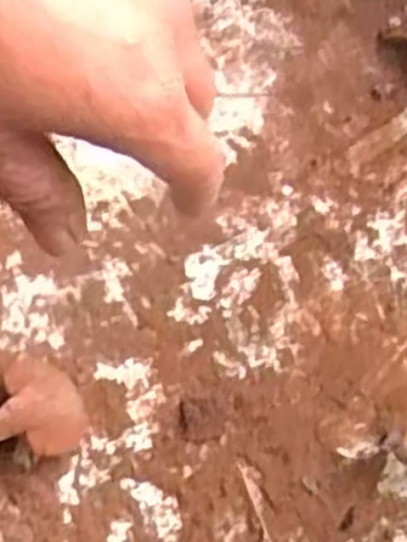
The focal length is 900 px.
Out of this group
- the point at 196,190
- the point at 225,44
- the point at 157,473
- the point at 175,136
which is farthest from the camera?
the point at 225,44

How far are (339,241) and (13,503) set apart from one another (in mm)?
265

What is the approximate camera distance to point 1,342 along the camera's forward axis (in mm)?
584

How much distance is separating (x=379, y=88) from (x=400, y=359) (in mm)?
187

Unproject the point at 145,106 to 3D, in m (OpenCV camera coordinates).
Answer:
(-0.014, -0.038, 0.206)

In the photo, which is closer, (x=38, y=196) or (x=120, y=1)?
(x=120, y=1)

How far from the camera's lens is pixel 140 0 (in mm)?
203

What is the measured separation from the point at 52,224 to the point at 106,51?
0.213 feet

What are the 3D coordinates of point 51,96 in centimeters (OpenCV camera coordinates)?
(-3.3, -3.8, 19.5)

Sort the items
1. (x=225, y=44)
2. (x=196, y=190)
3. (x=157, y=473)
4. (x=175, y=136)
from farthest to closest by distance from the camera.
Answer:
(x=225, y=44) → (x=157, y=473) → (x=196, y=190) → (x=175, y=136)

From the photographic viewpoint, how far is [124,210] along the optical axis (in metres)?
0.604

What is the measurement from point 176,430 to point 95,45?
1.340 feet

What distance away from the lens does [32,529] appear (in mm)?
561

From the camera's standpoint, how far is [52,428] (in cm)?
53.7

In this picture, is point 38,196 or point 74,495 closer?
point 38,196

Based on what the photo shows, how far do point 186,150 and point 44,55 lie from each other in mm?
52

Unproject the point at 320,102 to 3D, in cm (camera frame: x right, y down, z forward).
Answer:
(8.1, -11.7, 61.5)

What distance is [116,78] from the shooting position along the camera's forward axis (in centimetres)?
19.9

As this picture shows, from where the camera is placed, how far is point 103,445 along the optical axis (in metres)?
0.572

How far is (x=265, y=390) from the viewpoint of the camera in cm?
57.7

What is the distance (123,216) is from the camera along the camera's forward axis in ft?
1.980

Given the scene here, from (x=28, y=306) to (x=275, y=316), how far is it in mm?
162
